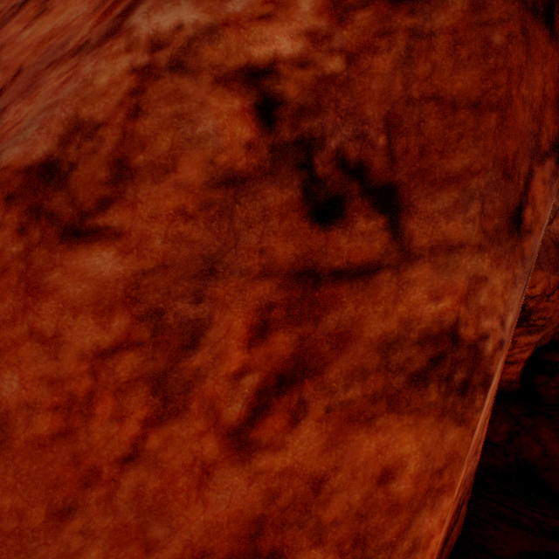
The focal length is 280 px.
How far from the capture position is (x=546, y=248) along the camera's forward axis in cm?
855

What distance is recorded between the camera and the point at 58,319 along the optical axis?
1355mm

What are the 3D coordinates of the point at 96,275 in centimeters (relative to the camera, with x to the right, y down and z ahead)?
(-90, -2, 138)

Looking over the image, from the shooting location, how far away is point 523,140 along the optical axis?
1.83m

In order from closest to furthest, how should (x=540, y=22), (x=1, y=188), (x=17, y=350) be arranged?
(x=17, y=350) → (x=1, y=188) → (x=540, y=22)

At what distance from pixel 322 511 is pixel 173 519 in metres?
0.81

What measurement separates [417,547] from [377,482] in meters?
0.62

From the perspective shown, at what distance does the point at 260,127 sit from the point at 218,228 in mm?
572

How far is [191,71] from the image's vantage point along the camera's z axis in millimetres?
1473

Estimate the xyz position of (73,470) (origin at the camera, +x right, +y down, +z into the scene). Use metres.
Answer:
(-1.02, 0.94, 1.38)

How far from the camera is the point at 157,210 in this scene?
1404 mm

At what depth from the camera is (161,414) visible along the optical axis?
1.44 m

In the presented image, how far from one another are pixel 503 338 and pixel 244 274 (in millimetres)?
1957

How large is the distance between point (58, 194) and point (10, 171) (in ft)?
1.19

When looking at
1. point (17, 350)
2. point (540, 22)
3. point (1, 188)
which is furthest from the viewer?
point (540, 22)

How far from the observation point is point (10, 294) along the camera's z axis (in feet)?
4.45

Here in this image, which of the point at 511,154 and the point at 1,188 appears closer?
the point at 1,188

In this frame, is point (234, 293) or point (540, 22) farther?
point (540, 22)

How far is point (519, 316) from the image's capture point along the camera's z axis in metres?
8.70

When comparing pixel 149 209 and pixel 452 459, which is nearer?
pixel 149 209

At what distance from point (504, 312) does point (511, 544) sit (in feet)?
17.7

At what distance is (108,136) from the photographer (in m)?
1.44

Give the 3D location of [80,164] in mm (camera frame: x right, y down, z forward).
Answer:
(-1022, -591, 1438)
